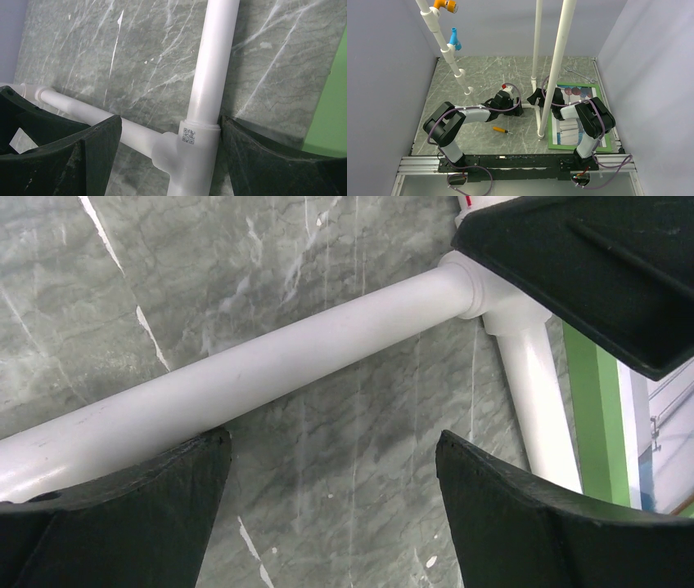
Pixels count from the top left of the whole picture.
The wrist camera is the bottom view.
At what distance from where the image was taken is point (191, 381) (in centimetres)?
12.1

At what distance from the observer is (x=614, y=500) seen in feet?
0.809

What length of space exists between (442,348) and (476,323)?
2.8 centimetres

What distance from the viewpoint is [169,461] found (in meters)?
0.103

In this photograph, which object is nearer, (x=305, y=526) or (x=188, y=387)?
(x=188, y=387)

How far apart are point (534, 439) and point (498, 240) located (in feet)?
0.468

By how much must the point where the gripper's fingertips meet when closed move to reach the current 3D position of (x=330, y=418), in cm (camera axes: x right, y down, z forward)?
(-0.2, -0.5, 2.3)

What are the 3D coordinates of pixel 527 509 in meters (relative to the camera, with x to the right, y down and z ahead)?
(0.039, 0.025, 0.074)

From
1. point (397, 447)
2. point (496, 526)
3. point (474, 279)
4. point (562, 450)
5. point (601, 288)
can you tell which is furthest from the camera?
point (562, 450)

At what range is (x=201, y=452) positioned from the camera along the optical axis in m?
0.119

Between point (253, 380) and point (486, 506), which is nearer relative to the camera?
point (486, 506)

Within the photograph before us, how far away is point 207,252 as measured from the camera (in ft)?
0.468

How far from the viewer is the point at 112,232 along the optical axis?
129mm

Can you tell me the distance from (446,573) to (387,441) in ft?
0.317

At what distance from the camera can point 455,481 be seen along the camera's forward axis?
0.122 meters

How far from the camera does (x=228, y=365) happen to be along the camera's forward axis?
12.6 centimetres

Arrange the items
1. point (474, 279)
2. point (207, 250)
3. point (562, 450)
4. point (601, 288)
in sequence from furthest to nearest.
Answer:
point (562, 450) > point (474, 279) > point (207, 250) > point (601, 288)

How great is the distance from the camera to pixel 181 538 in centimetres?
10.6

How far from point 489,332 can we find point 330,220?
0.106 m

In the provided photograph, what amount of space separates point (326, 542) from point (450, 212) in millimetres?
185

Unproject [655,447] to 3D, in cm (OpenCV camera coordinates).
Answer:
(24.4, 4.2, 27.6)

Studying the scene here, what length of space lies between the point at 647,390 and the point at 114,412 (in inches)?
13.23

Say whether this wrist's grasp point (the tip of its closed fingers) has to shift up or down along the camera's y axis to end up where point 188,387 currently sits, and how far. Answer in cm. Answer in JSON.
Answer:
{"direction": "up", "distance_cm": 2.0}

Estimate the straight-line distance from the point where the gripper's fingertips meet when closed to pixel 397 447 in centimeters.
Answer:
5.3

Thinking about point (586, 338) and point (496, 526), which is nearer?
point (496, 526)

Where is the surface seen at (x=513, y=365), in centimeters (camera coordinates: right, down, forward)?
(9.6, -1.7, 20.2)

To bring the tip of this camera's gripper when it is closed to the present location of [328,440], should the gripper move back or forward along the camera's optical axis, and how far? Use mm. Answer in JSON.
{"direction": "forward", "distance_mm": 24}
